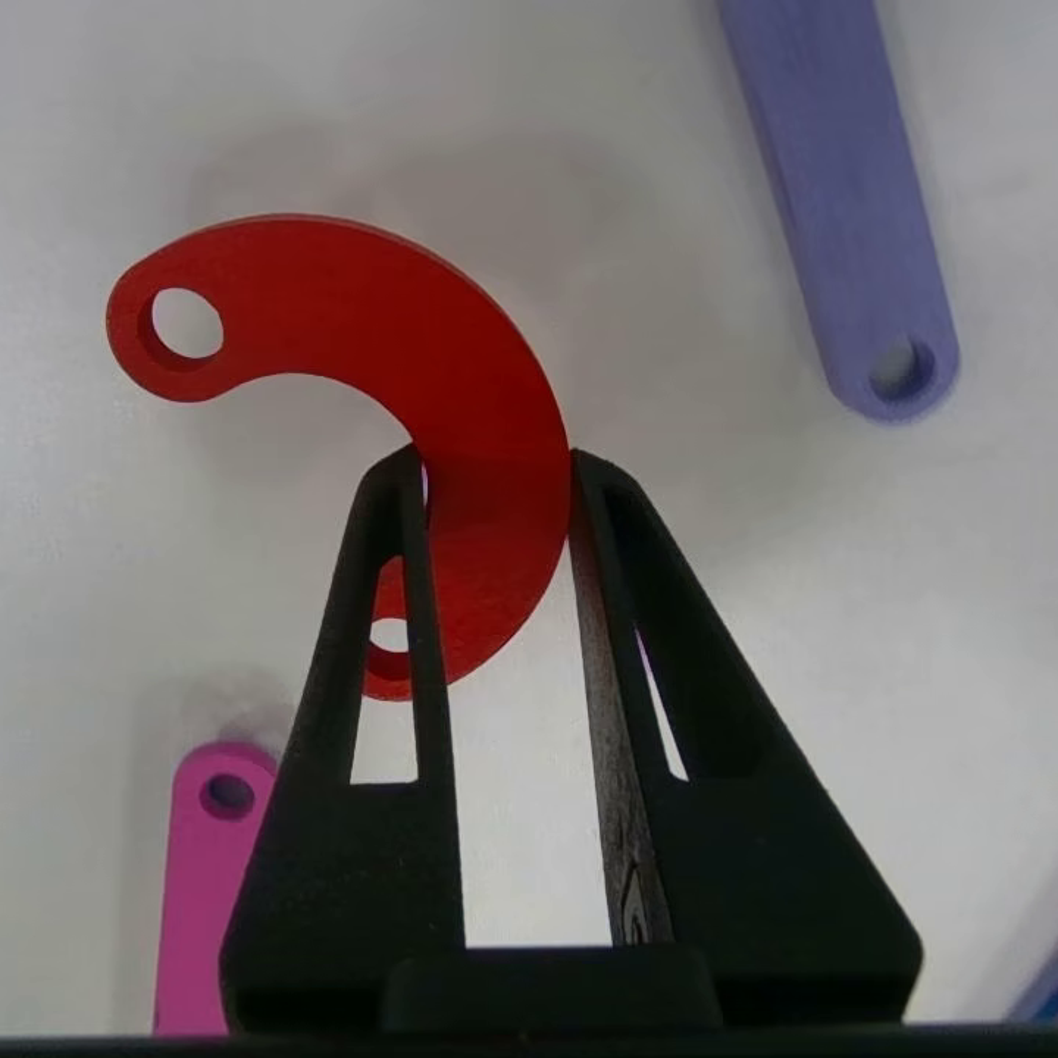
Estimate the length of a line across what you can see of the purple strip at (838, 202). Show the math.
Real span ≈ 2.0 cm
Endpoints: (781, 220), (919, 179)
Apparent span = √((919 − 781)² + (220 − 179)²) = 144 px
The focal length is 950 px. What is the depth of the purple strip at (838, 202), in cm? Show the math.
Depth = focal length × real span / apparent span = 950 × 2.0 / 144 = 13.2 cm
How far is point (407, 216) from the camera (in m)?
0.144
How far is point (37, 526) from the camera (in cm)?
16.1
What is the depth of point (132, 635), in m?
0.168
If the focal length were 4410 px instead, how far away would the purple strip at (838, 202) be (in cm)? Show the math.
Depth = focal length × real span / apparent span = 4410 × 2.0 / 144 = 61.2 cm
